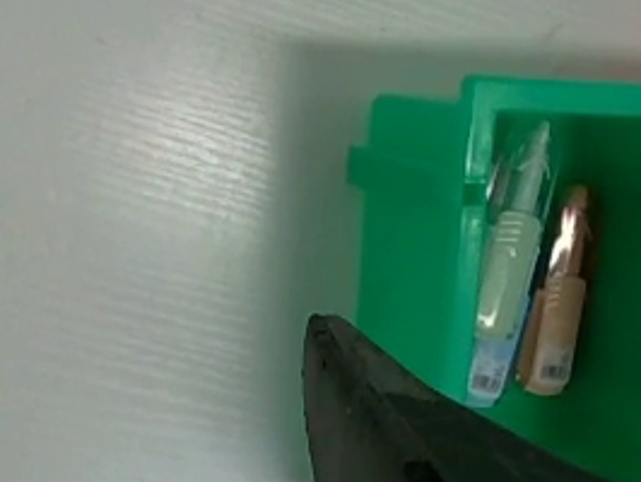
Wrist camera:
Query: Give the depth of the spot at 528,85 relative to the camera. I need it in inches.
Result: The camera is 11.2 in from the spot at 528,85.
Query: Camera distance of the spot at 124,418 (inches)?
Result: Roughly 13.3 in from the viewpoint.
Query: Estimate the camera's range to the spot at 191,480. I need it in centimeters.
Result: 35.3 cm from the camera.
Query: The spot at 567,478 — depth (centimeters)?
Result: It's about 8.5 cm away.
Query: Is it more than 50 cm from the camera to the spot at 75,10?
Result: No
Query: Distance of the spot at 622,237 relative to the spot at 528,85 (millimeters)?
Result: The distance is about 112 mm.
